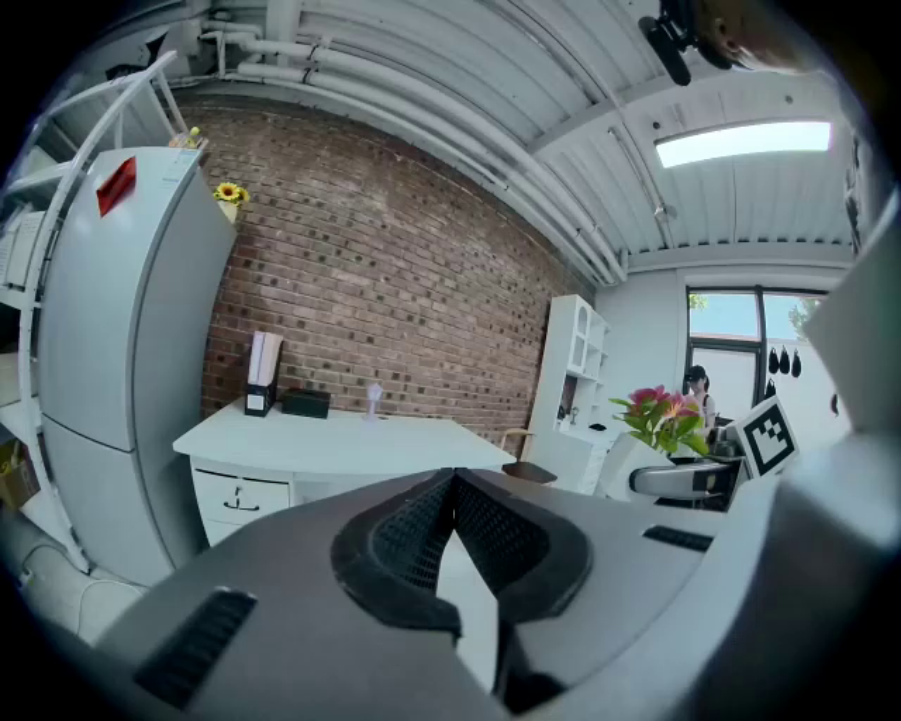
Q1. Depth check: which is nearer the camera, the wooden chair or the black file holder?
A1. The black file holder.

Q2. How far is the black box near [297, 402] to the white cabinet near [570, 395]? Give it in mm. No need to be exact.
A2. ~2406 millimetres.

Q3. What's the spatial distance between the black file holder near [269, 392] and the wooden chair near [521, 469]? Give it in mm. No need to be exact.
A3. ~1678 millimetres.

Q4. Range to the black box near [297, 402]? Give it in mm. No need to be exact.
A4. ~794 millimetres.

